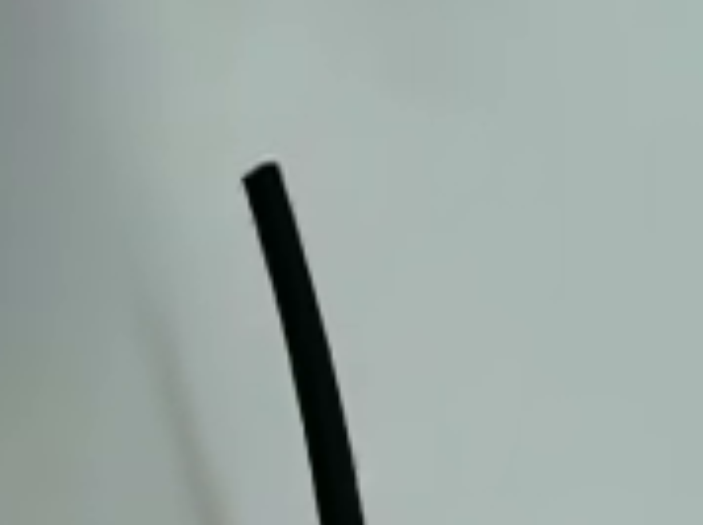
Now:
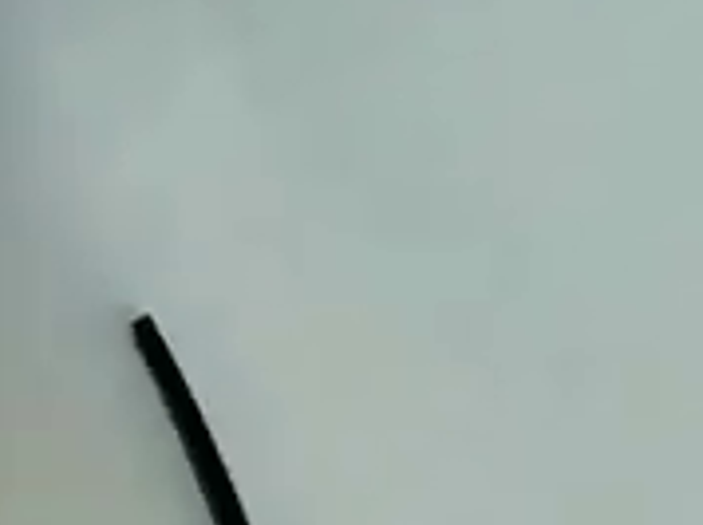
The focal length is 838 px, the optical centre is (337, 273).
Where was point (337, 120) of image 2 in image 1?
[453, 110]
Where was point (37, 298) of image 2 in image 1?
[119, 283]
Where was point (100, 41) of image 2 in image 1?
out of view
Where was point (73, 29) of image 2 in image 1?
out of view
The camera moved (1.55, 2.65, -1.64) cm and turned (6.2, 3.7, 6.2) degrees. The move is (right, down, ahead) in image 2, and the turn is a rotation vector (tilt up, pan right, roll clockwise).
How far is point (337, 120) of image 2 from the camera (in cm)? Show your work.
Match in image 1: (453, 110)
Lens distortion: small
With the camera's turn undone = (453, 110) rotated by (-6.2, -3.7, -6.2) degrees = (384, 195)
Parallax in y = 195 - 120 = 75 px
Pixels from centre = 195 - 273 = -78 px
Depth = (focal length * move down - pixels from centre * move ahead) / parallax = (838 * 2.65 - (-78) * (-1.64)) / 75 = (2220.7 - 127.92) / 75 = 2092.78 / 75 = 27.9 cm
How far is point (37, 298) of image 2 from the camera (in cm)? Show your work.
Match in image 1: (119, 283)
Lens distortion: too large to triangulate
Depth by eye ≈ 23.3 cm
